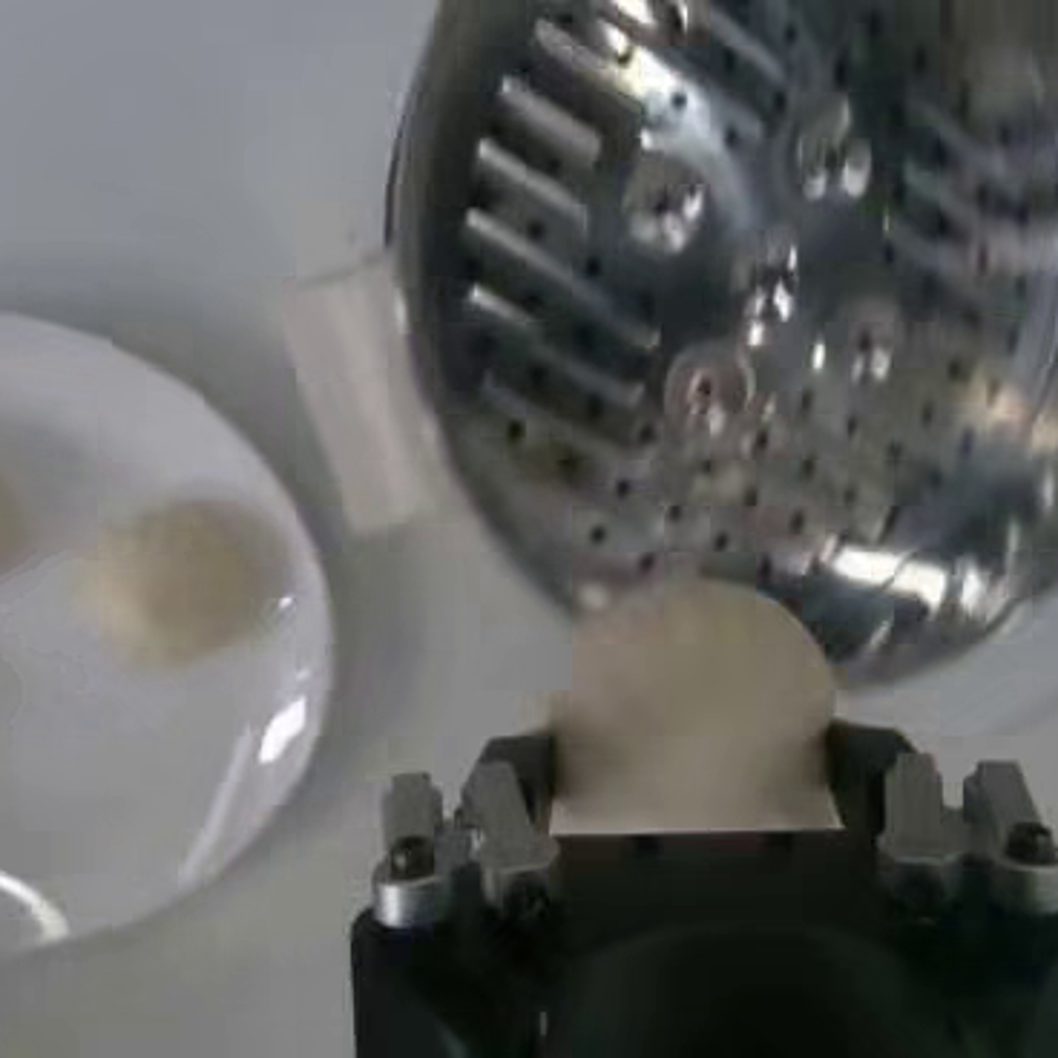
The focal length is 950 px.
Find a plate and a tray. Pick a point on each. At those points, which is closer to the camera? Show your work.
Plate: at (90, 820), depth ≈ 48.8 cm
Tray: at (809, 291), depth ≈ 38.8 cm
Comparison: 38.8 < 48.8
Closer: tray
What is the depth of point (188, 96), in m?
0.44
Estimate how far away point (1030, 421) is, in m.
0.41
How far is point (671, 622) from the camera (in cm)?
23.0
